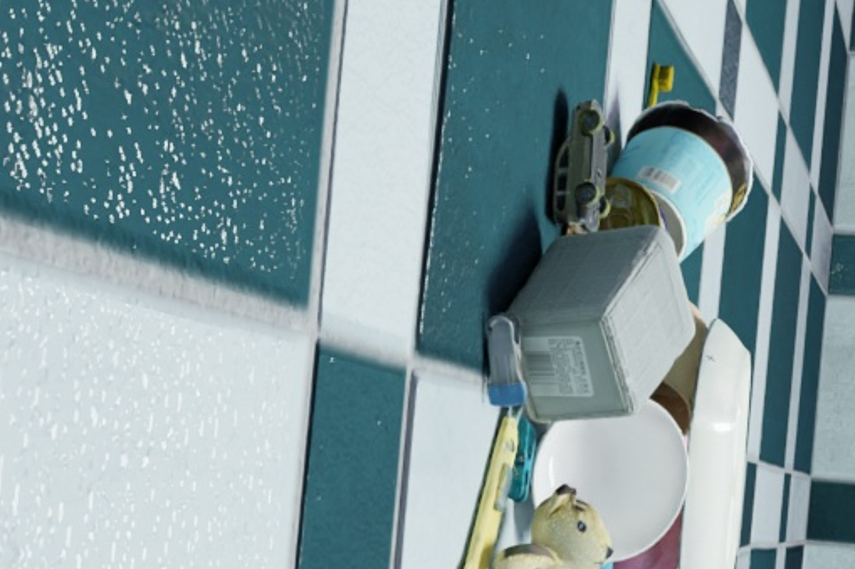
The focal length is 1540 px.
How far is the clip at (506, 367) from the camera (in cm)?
94.3
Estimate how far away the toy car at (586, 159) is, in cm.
106.0
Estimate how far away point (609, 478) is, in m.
1.04
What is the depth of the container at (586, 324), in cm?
99.9
